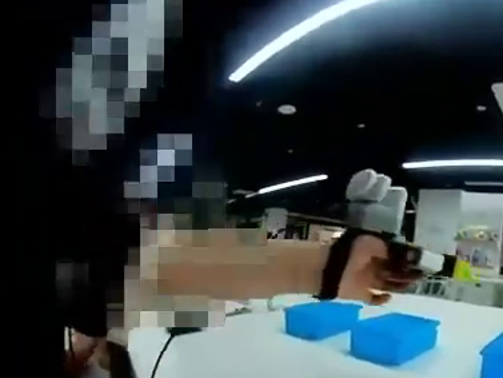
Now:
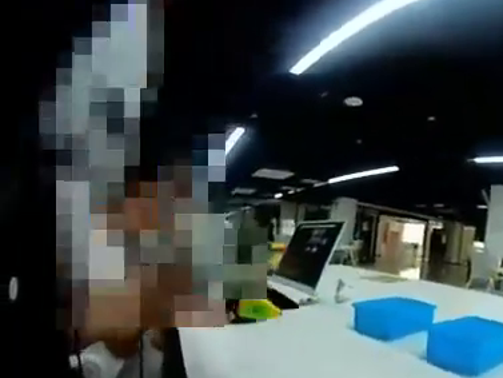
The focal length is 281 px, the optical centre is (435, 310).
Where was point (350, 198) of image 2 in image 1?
[280, 208]
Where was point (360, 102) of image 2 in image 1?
[294, 110]
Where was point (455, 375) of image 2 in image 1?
[378, 367]
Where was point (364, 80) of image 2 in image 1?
[300, 87]
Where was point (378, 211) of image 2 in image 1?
[307, 221]
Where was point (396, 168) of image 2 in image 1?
[325, 177]
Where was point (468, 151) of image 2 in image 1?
[397, 157]
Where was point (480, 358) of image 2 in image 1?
[401, 350]
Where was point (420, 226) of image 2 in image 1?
hidden
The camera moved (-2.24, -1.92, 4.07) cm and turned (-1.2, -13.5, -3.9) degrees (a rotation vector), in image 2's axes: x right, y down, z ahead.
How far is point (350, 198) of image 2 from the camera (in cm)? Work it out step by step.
In image 1: (280, 208)
Lens distortion: too large to triangulate
Depth by eye ≈ 457.0 cm
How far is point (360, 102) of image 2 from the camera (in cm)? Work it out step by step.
In image 1: (294, 110)
Lens distortion: too large to triangulate
Depth by eye ≈ 257.4 cm
